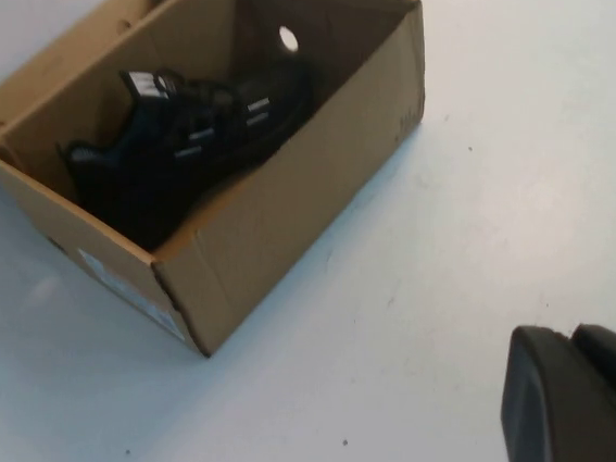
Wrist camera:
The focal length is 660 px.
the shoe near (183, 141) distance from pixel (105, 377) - 0.208 m
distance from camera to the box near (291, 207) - 0.512 m
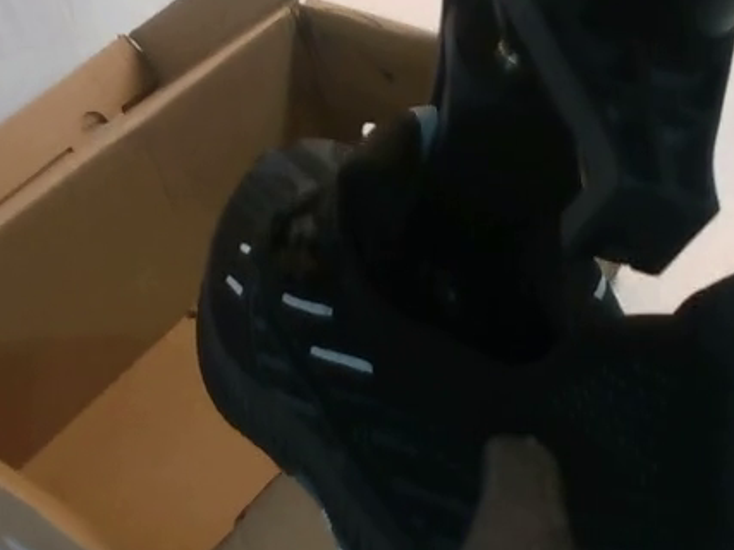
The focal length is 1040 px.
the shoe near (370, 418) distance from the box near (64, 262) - 0.337 m
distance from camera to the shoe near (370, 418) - 0.237 m
